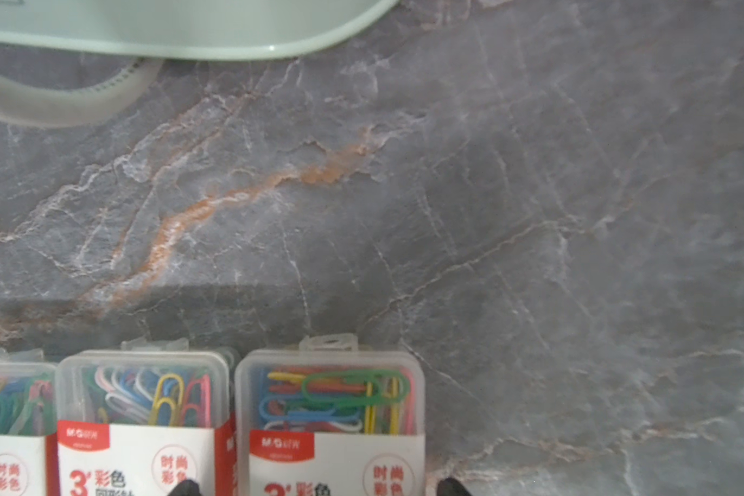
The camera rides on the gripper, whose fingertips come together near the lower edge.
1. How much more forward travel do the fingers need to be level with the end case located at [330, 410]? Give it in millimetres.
about 10 millimetres
